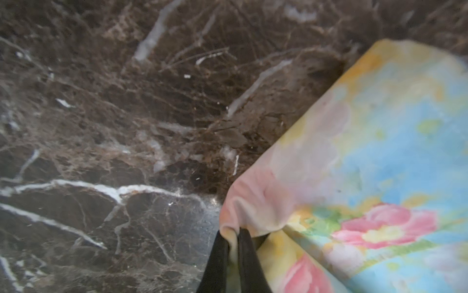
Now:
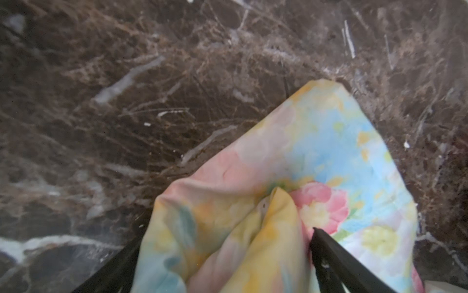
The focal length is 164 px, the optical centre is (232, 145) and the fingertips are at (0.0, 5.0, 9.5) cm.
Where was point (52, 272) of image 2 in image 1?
[140, 210]
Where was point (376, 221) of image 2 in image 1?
out of view
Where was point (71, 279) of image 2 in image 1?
[154, 217]
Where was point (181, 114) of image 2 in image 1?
[221, 57]
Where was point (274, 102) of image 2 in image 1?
[349, 13]
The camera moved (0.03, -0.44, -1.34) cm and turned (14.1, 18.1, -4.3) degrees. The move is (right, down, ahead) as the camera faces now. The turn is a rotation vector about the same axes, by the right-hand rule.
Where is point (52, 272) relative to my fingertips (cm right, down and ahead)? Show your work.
In image 1: (140, 210)
Lens distortion: small, but non-square pixels can throw off triangulation
Depth ≈ 8.7 cm
Right of the camera ≈ -9.5 cm
Down from the camera ≈ 6.3 cm
From the fingertips = (right, down, depth) − fingertips = (-9.5, 6.3, 8.7) − (0.0, 5.0, 9.5) = (-9.5, 1.3, -0.8) cm
If I closed now, would that point be between the fingertips? no
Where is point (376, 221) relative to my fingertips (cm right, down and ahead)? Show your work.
In image 1: out of view, so can't triangulate
Depth ≈ 12.1 cm
Right of the camera ≈ 10.7 cm
Down from the camera ≈ 5.2 cm
From the fingertips = (right, down, depth) − fingertips = (10.7, 5.2, 12.1) − (0.0, 5.0, 9.5) = (10.7, 0.2, 2.6) cm
If I closed now, would that point be between the fingertips? no
